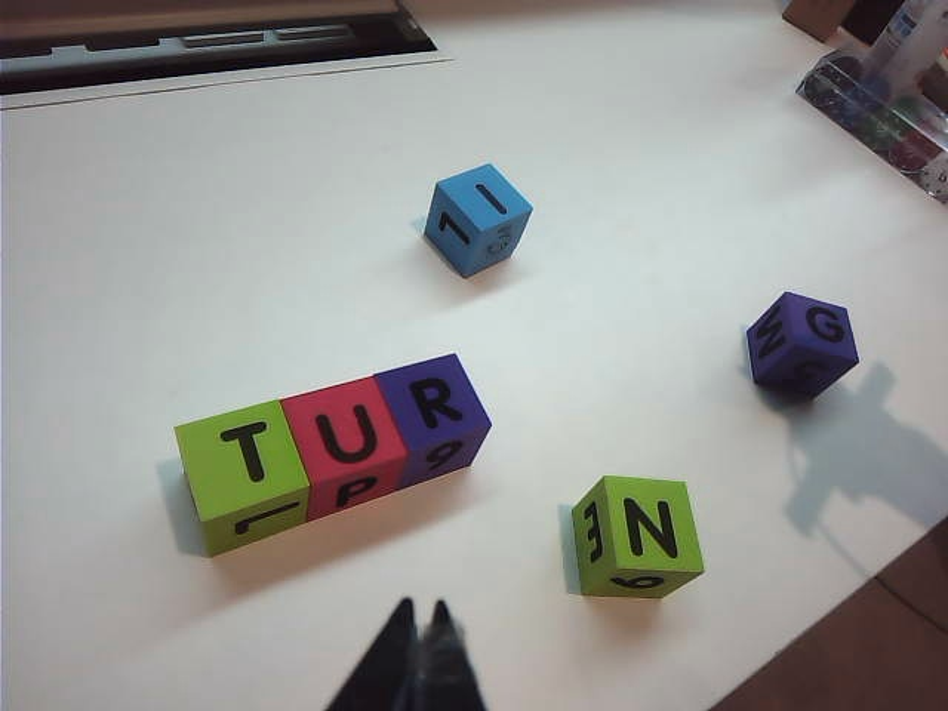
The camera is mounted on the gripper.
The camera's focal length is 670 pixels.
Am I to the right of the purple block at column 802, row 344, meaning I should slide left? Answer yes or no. No
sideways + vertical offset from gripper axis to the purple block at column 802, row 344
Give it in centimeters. 22.5 cm right / 14.0 cm down
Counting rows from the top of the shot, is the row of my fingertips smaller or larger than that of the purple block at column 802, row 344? Larger
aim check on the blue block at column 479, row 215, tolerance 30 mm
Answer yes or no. No
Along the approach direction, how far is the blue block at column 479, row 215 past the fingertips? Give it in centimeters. 38.6 cm
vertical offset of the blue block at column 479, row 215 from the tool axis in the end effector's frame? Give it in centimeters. 5.9 cm down
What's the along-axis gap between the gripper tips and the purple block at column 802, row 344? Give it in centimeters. 35.2 cm
